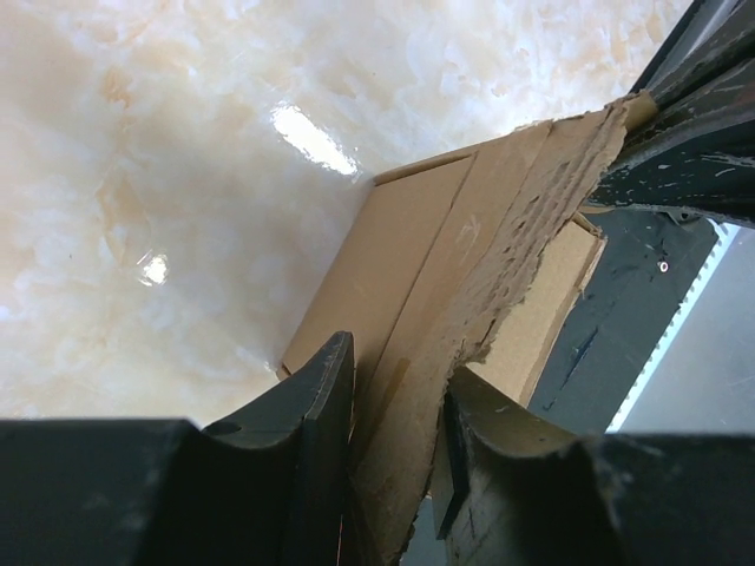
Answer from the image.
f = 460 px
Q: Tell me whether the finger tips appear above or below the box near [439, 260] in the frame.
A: Below
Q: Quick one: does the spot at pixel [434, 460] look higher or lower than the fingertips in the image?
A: Lower
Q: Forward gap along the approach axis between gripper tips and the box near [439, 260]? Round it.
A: 0.01 meters
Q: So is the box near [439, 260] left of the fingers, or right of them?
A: Right
